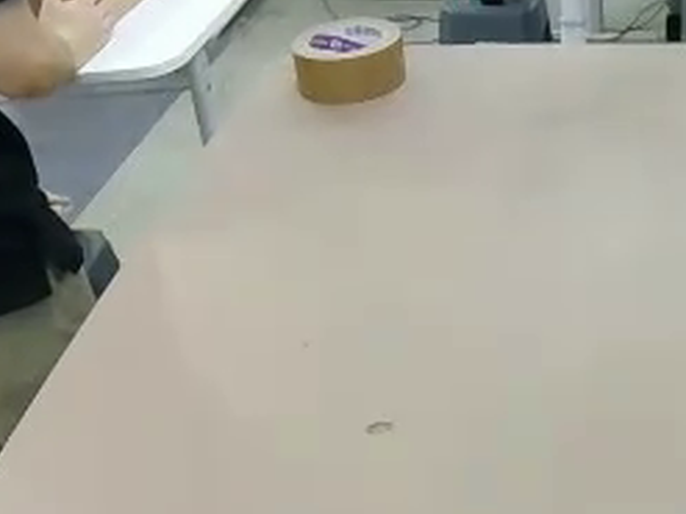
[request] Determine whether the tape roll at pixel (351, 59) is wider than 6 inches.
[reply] No
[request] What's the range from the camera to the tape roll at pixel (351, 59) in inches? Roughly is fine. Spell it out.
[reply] Thirty-seven inches
